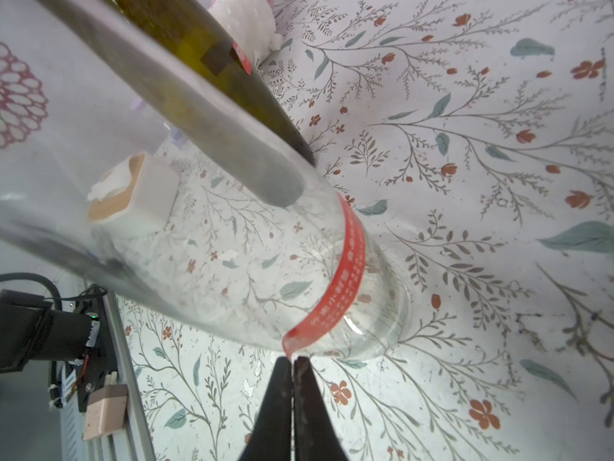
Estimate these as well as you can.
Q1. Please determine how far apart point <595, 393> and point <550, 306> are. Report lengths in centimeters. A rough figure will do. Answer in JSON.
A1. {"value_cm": 4}

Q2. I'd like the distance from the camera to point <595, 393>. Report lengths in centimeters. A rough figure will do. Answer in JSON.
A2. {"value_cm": 14}

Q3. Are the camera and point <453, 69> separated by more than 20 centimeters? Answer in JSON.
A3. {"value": true}

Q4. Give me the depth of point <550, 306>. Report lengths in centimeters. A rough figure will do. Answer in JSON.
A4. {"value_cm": 16}

